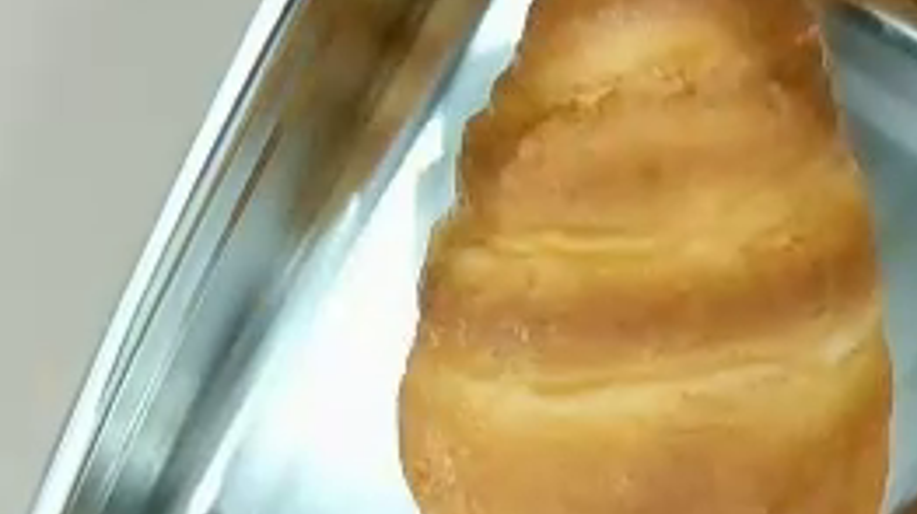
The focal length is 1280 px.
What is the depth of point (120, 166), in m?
0.206
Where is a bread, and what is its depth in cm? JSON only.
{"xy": [642, 403], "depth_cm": 14.9}
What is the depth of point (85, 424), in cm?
15.6
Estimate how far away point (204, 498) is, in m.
0.219
